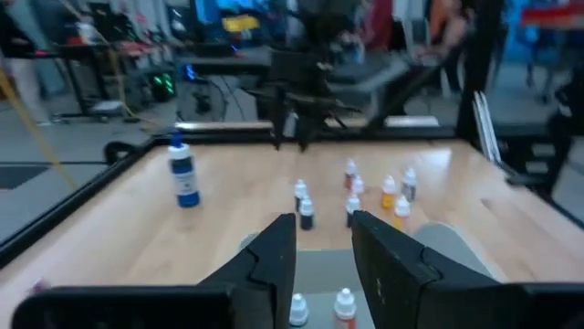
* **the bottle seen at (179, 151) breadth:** 0.032 metres
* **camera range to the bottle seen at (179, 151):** 0.416 metres
